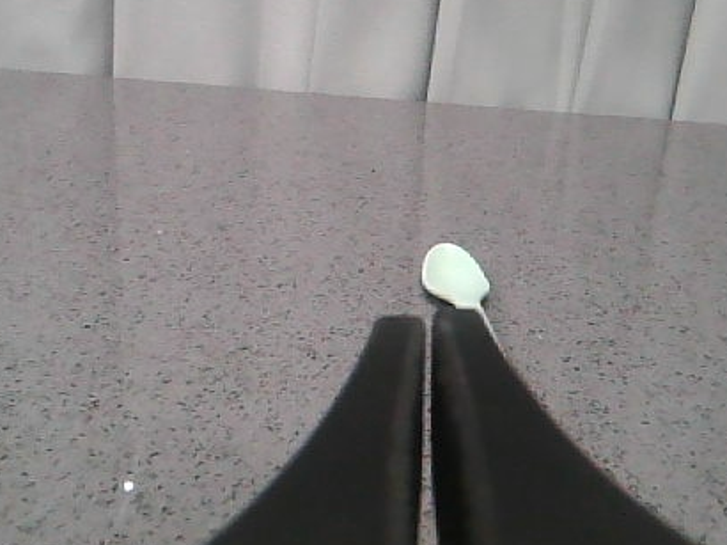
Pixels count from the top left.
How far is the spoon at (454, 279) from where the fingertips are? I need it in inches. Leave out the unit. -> 12.0
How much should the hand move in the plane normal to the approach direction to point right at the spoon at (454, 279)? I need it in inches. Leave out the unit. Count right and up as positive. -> (0.8, -5.6)
